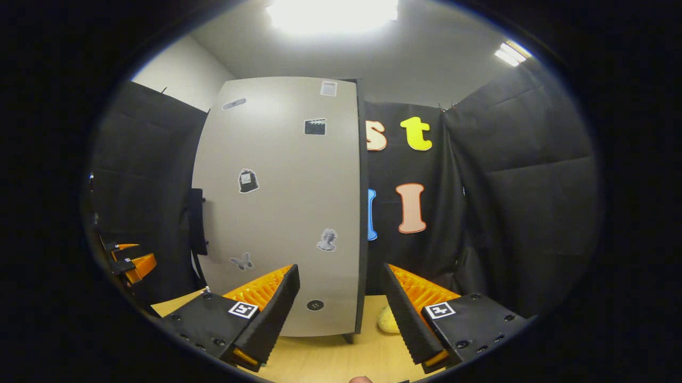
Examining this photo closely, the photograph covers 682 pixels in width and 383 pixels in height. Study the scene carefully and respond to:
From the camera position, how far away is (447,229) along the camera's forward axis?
2.739ft

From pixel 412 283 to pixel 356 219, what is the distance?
23.5 centimetres

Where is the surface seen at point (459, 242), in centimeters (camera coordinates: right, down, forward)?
(67.9, 31.1, 78.4)

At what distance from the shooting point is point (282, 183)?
31.4cm

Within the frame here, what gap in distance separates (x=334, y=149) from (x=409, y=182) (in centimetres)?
70.7

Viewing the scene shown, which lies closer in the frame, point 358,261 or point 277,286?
point 277,286

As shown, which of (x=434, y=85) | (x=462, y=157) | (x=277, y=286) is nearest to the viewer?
(x=277, y=286)

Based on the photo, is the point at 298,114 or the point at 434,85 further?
the point at 434,85

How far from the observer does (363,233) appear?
33.7cm

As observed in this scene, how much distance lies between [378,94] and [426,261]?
134.9 cm

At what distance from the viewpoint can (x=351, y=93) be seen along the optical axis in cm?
35.8

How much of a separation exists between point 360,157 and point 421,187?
0.70m

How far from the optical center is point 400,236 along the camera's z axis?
0.87 meters

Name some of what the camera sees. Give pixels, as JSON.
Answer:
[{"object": "door", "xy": [282, 213]}, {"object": "handle", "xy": [196, 221]}]

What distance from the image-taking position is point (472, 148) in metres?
0.69

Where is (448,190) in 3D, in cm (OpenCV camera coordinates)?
(63.2, -3.1, 87.1)

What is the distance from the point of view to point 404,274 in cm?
11.7

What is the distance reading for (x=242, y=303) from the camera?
0.209 ft
